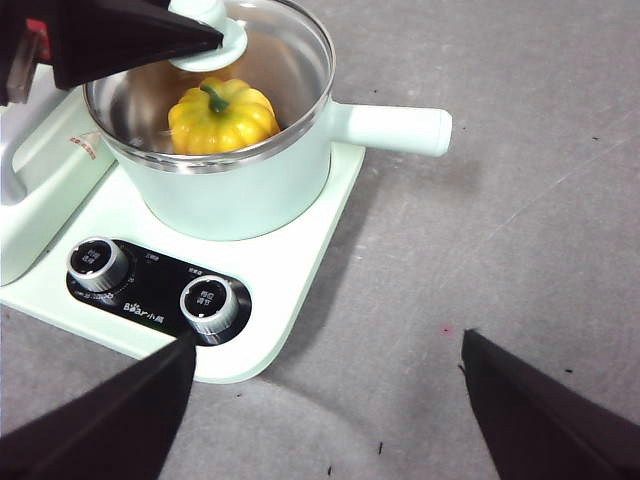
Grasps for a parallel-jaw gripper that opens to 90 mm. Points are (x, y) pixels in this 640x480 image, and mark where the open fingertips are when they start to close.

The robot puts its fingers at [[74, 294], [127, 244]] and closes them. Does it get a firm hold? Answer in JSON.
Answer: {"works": true}

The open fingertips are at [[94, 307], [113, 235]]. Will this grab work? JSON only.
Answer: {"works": false, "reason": "blocked"}

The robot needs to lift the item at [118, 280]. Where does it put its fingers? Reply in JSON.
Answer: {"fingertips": [[75, 299], [128, 241]]}

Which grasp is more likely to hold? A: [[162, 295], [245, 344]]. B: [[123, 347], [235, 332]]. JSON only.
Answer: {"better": "A", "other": "slips"}

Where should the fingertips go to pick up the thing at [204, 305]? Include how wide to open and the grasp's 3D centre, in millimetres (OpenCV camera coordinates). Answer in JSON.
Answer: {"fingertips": [[210, 350], [218, 270]], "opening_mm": 55, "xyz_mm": [-74, 46, 295]}

